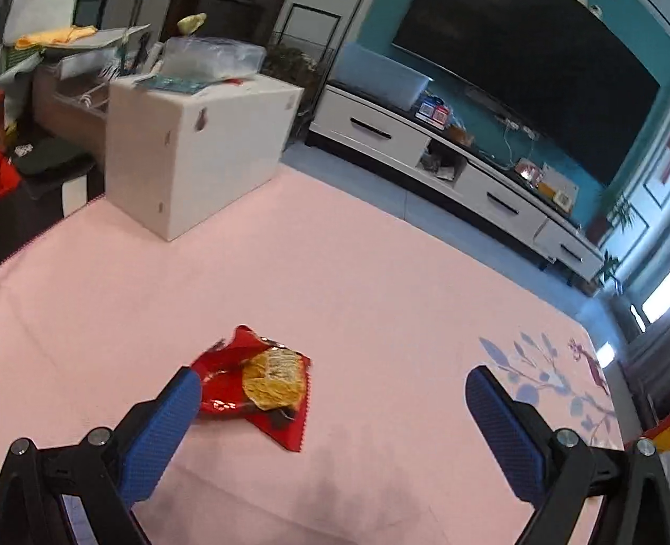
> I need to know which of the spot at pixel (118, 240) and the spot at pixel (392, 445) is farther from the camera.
The spot at pixel (118, 240)
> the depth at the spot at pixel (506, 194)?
~1.582 m
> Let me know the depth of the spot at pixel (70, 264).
~0.182 m
